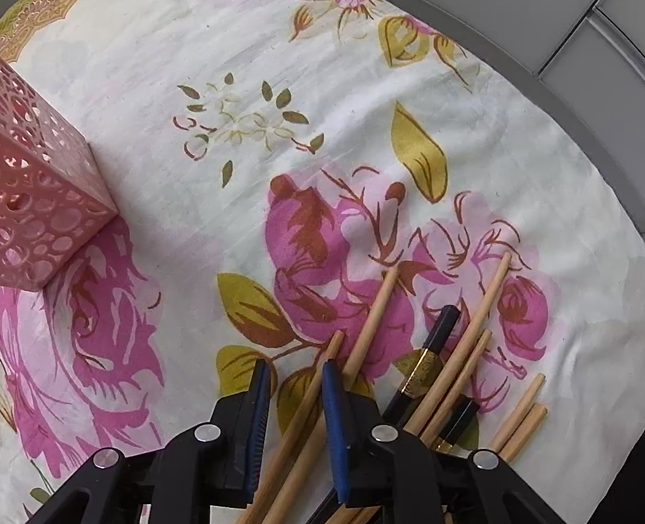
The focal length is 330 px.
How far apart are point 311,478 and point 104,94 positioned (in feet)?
0.79

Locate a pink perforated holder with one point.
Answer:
(2, 216)

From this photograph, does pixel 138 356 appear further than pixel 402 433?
Yes

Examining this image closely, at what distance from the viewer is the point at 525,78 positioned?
476 millimetres

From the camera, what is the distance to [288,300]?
0.13 m

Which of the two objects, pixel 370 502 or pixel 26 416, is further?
pixel 26 416

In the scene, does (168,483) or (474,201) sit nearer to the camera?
(168,483)

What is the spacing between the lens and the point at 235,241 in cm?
13.9

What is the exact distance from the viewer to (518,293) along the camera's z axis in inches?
5.38

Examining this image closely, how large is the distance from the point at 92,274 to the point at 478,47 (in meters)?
0.71

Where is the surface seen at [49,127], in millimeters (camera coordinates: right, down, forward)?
(-120, -64, 102)

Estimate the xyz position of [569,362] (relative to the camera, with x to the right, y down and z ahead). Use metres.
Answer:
(0.128, 0.047, 0.130)

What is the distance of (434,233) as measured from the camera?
0.14m

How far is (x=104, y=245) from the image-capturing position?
13.7 centimetres

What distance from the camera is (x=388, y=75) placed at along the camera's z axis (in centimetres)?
15.6

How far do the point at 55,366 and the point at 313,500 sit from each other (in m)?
0.14

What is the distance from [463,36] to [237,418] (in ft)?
2.36

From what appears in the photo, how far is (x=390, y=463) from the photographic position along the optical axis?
2.62 inches
